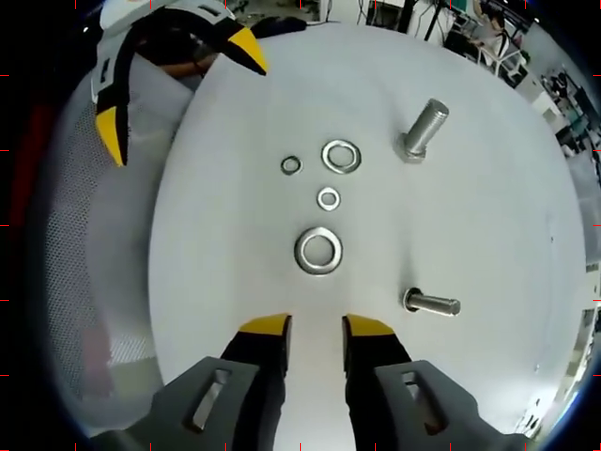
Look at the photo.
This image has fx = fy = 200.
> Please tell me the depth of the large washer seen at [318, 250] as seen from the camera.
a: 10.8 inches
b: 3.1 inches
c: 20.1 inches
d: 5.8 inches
d
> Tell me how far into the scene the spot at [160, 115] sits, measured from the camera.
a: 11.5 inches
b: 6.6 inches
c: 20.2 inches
b
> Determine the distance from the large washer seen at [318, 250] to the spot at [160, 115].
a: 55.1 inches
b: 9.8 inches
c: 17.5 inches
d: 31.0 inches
b
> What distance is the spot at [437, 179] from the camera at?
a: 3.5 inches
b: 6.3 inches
b
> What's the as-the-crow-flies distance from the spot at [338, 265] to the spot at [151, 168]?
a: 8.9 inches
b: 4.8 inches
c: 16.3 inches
a
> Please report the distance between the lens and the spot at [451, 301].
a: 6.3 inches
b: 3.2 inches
b
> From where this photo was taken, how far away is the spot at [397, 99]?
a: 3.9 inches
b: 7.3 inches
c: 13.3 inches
b
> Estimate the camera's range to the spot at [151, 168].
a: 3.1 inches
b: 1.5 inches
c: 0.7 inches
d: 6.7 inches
d
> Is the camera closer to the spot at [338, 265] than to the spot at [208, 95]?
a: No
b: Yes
b
